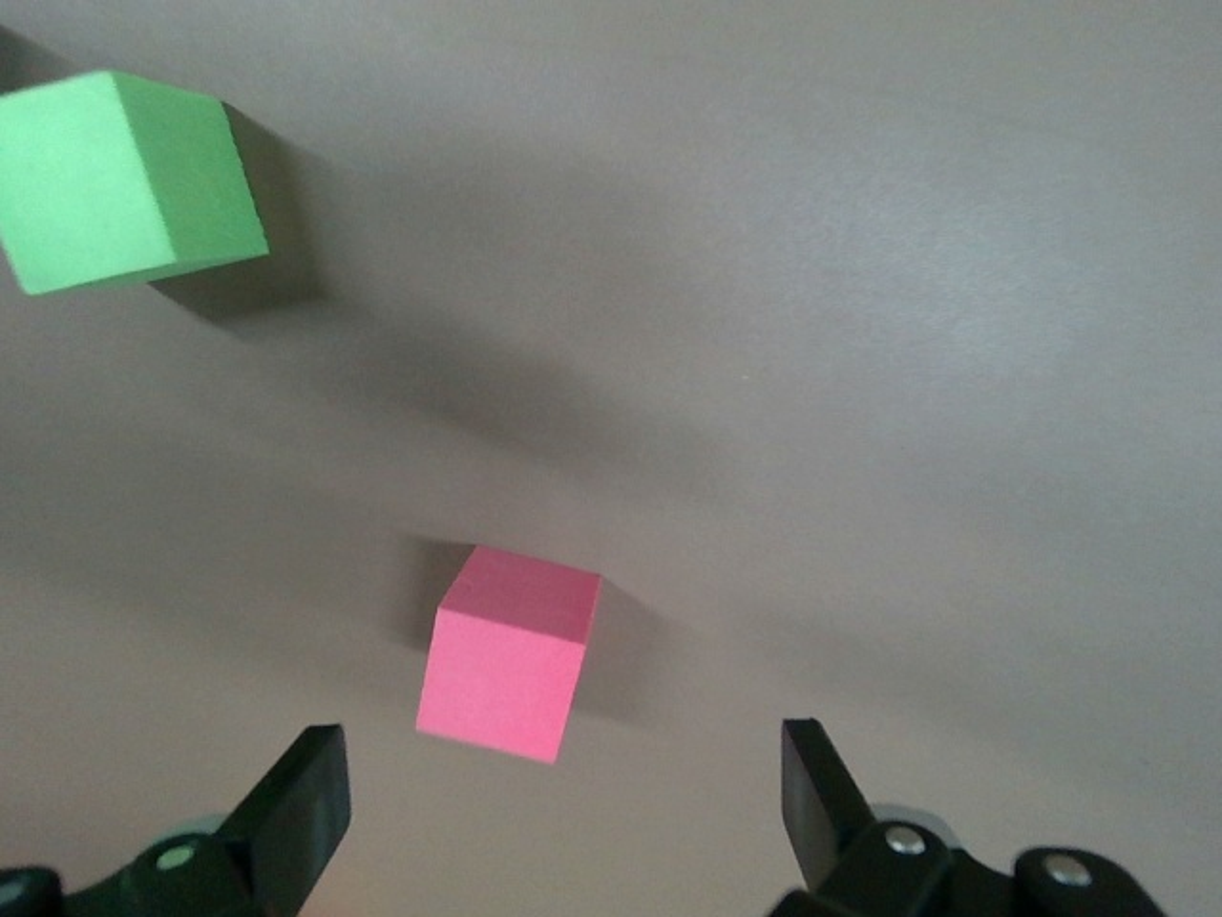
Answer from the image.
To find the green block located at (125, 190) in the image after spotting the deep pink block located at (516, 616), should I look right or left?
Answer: Left
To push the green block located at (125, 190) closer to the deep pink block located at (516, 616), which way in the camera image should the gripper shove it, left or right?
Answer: Right
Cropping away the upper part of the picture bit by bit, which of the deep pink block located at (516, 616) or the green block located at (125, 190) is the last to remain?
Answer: The deep pink block
